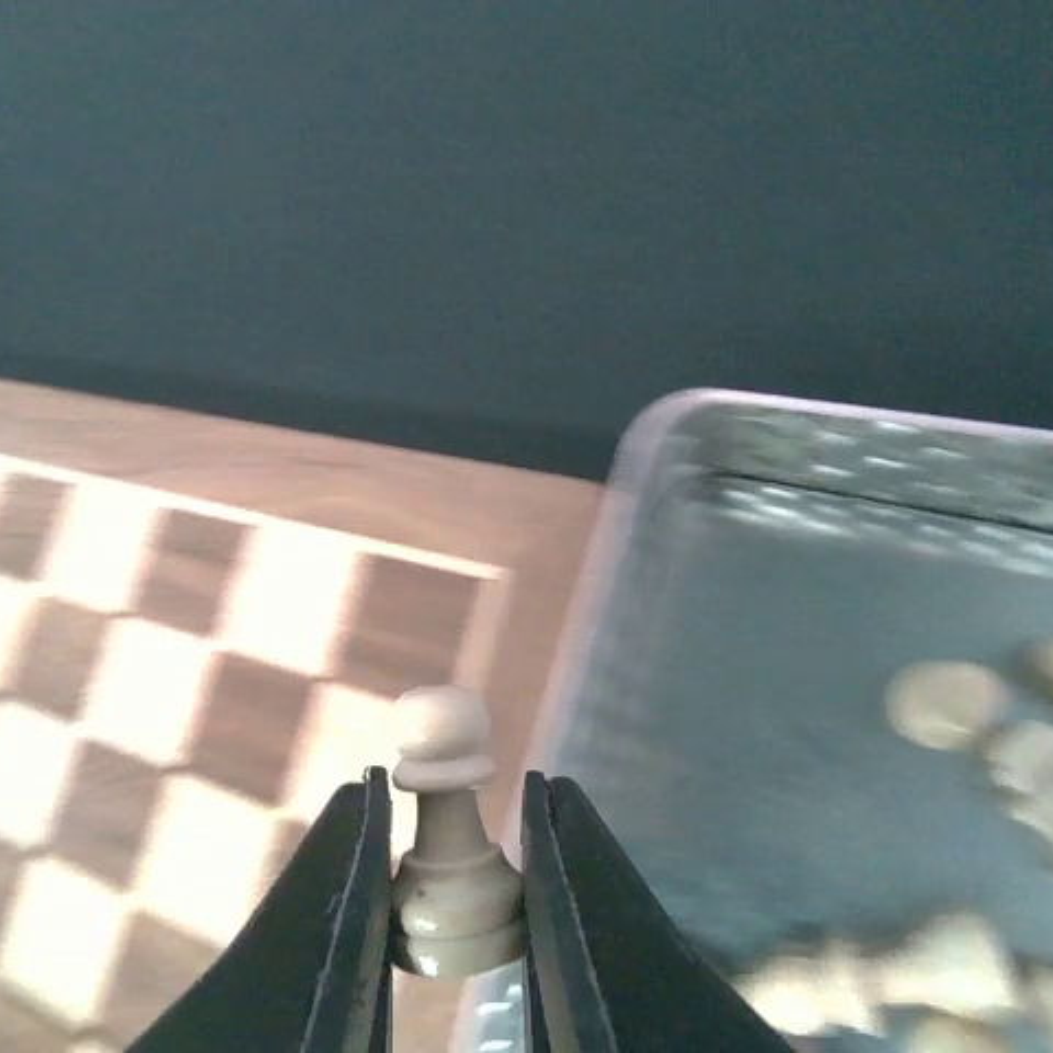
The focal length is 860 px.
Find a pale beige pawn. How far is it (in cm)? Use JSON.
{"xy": [450, 823], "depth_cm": 8.8}
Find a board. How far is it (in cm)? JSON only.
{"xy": [66, 661], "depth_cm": 21.6}
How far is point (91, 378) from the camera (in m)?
0.28
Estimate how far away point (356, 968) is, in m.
0.06
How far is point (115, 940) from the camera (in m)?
0.19
